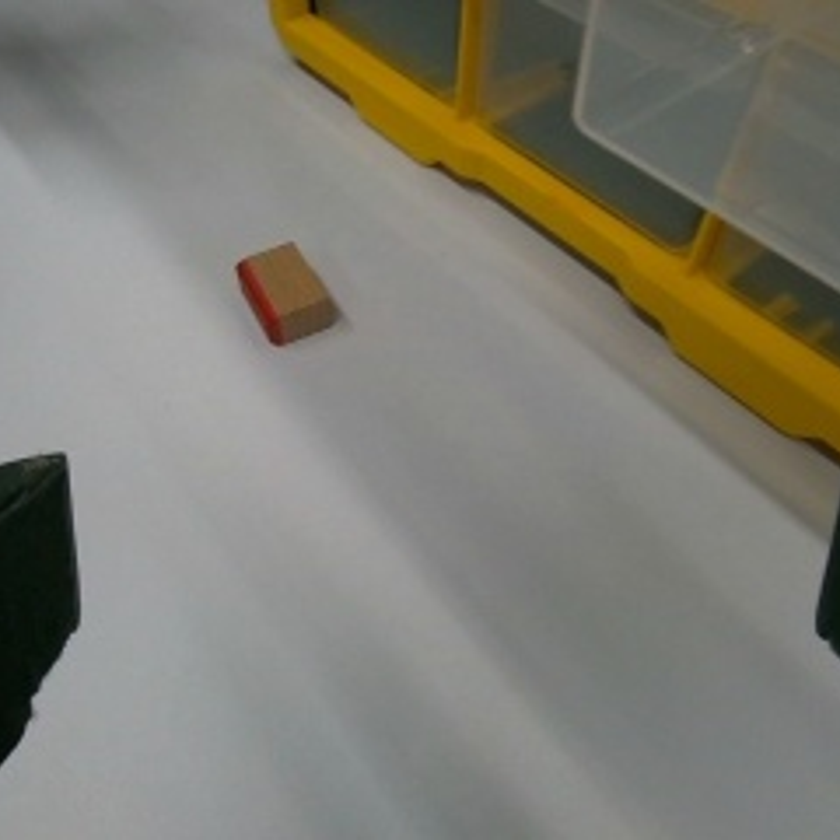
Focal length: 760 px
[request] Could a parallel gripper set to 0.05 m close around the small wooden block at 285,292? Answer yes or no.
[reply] Yes.
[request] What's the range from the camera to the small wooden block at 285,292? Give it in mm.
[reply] 279 mm.
